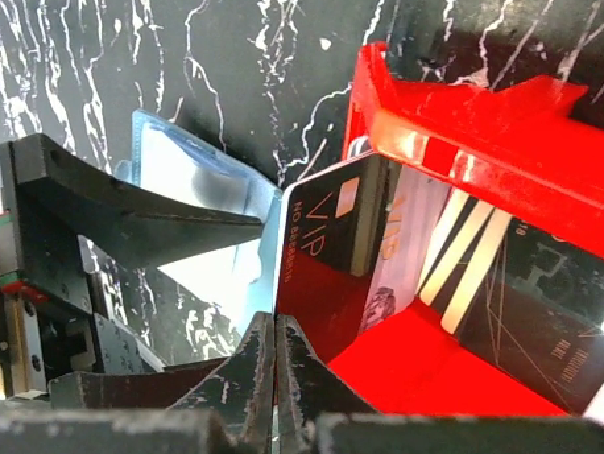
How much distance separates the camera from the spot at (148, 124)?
11.9 inches.
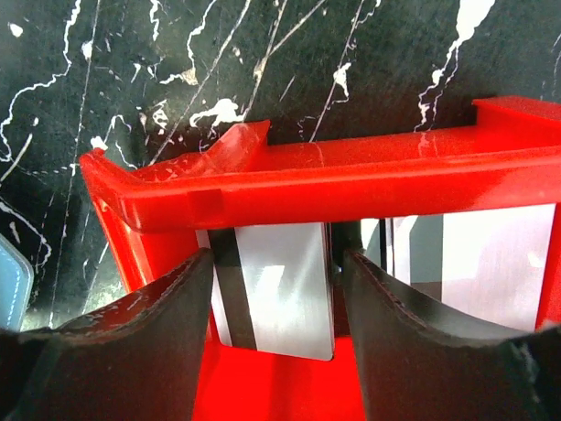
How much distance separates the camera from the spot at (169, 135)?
5.8 inches.
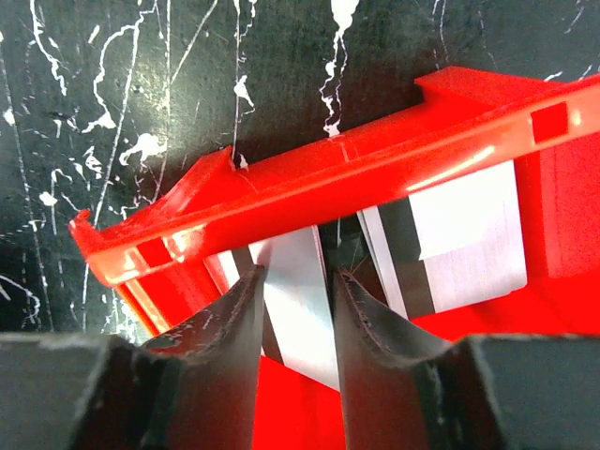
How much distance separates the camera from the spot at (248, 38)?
5.3 inches.
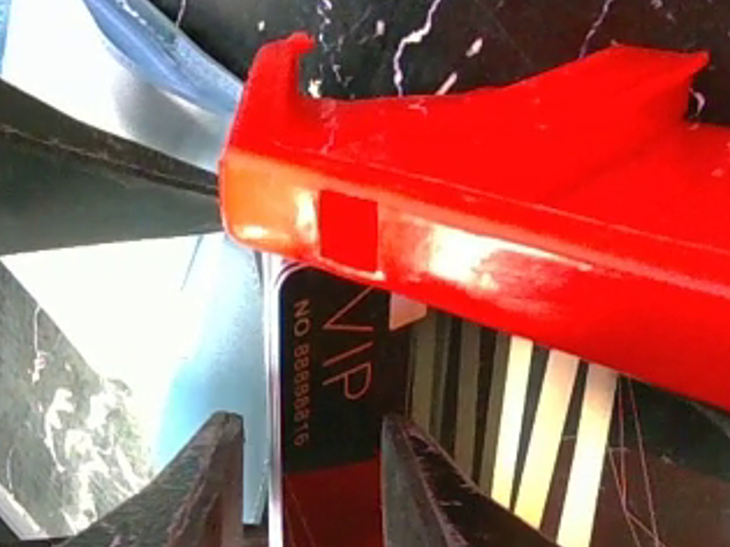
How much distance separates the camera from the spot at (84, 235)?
7.6 inches.
